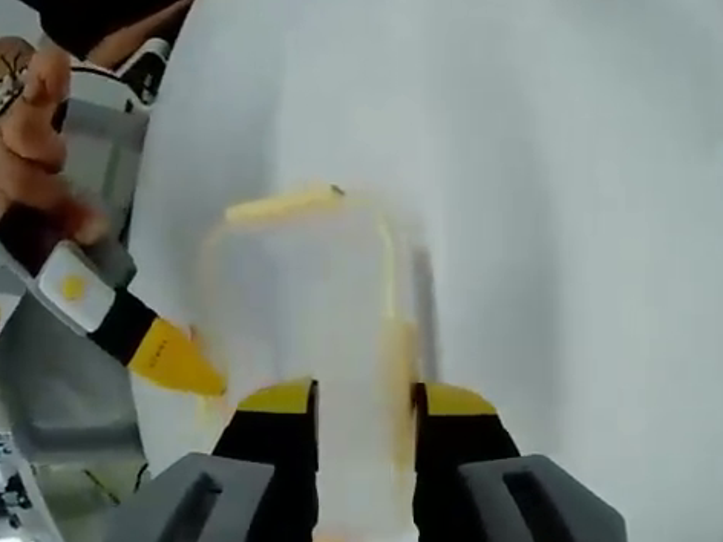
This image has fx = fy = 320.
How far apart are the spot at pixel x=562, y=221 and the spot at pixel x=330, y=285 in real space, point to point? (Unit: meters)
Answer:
The distance is about 0.151 m.
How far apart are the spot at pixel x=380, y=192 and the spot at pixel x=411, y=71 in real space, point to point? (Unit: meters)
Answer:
The distance is about 0.100 m.
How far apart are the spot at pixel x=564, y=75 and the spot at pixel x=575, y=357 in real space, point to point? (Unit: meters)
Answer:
The distance is about 0.191 m.
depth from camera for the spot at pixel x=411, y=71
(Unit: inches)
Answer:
8.1 in.
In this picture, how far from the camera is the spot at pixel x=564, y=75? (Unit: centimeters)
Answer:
Close to 16.6 cm.
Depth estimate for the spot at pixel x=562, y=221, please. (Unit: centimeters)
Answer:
Approximately 16.5 cm.
